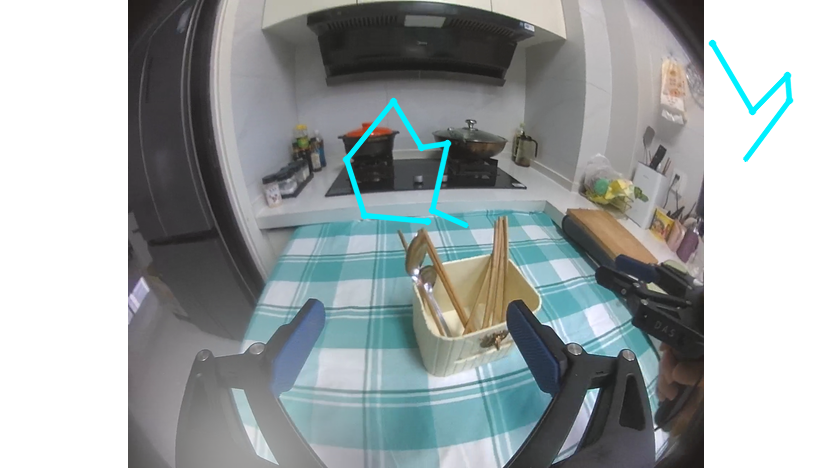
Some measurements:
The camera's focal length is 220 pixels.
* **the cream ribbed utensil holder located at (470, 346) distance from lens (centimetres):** 23.7
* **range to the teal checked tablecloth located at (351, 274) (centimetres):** 47.9
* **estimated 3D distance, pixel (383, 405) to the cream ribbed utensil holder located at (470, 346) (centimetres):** 15.4
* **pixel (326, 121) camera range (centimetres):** 96.3
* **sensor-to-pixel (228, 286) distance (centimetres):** 67.5
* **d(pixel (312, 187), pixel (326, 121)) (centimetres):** 43.3
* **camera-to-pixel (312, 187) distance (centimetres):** 80.1
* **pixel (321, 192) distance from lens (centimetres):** 74.8
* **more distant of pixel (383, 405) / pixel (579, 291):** pixel (579, 291)
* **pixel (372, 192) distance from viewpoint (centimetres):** 72.2
